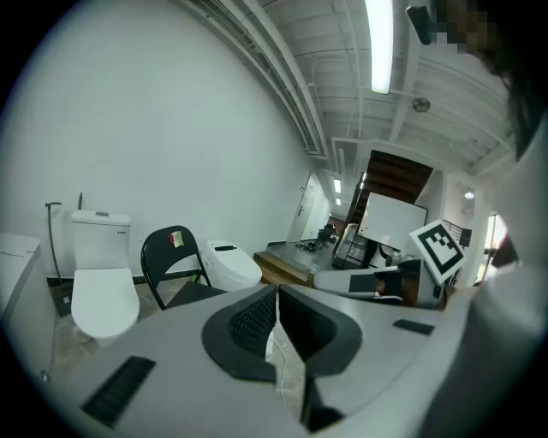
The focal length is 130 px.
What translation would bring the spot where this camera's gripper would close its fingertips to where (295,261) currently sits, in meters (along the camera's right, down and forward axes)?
(0.392, 0.730, 2.296)

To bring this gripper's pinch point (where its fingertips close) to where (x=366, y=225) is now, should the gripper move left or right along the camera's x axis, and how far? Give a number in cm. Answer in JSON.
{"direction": "right", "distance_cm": 171.4}

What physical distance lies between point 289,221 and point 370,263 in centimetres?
212.9

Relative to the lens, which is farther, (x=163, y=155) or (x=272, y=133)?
(x=272, y=133)

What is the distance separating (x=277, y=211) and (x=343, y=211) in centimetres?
459.4

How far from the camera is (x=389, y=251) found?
2.075 meters

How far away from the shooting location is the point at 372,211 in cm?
212.2

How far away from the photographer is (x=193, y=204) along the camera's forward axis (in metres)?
1.177

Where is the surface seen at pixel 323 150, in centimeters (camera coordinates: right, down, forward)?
(102.5, -148.8, 246.8)

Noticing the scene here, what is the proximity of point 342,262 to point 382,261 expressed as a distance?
862 millimetres

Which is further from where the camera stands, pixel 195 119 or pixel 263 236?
pixel 263 236

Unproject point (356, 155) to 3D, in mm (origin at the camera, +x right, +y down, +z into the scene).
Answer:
(1658, -1335, 2214)

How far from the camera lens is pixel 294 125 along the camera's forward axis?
2090 millimetres

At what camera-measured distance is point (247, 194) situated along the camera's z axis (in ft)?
5.756

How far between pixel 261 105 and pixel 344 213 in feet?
18.916

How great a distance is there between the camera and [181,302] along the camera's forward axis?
56.4 centimetres

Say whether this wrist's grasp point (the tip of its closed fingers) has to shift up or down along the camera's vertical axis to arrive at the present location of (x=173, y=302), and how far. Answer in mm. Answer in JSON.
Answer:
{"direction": "down", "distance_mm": 400}

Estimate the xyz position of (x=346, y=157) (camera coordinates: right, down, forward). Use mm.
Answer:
(1727, -1529, 2726)

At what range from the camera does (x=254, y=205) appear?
6.380 ft

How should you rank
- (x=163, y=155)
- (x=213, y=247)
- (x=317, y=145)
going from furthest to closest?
(x=317, y=145) → (x=213, y=247) → (x=163, y=155)

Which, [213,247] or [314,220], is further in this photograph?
[314,220]

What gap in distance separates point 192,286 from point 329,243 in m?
5.807

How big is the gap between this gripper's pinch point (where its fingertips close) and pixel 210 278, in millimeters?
1279

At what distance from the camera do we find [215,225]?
146.8 centimetres

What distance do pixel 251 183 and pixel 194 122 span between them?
1006 mm

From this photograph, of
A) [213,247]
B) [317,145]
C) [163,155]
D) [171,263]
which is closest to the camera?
[171,263]

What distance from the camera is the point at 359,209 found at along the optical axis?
10.184 feet
